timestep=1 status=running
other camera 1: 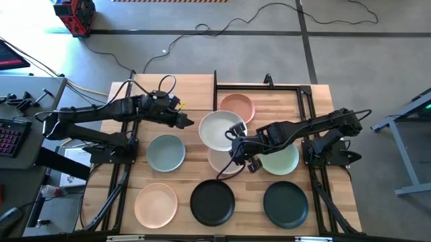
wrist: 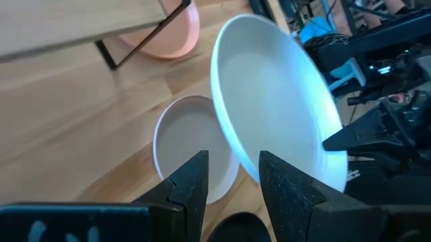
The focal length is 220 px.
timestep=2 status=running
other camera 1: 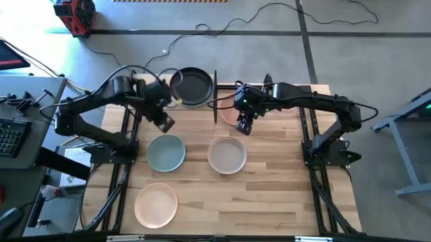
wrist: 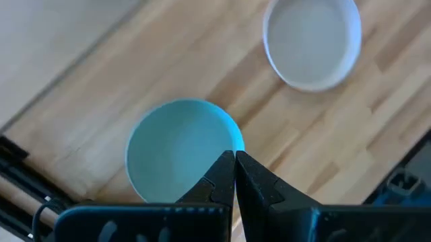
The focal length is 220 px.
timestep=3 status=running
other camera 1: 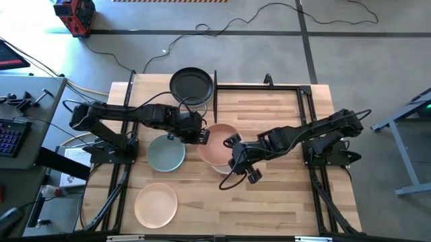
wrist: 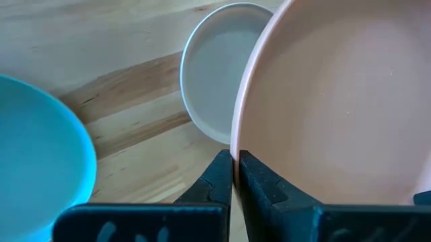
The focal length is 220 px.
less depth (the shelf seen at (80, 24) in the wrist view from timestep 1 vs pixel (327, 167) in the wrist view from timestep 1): The shelf seen at (80, 24) in the wrist view from timestep 1.
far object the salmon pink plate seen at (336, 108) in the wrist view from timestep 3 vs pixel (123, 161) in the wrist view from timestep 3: Pixel (123, 161) in the wrist view from timestep 3.
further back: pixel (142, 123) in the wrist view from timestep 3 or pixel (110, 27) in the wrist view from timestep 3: Pixel (142, 123) in the wrist view from timestep 3.
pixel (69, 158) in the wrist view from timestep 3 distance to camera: 23.5 cm.
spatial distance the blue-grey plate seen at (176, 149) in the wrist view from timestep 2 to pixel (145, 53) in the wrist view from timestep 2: 15.5 cm.
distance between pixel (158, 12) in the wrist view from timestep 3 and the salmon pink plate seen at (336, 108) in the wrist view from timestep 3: 21.3 cm.
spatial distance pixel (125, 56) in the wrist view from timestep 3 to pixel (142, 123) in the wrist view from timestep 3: 7.9 cm.
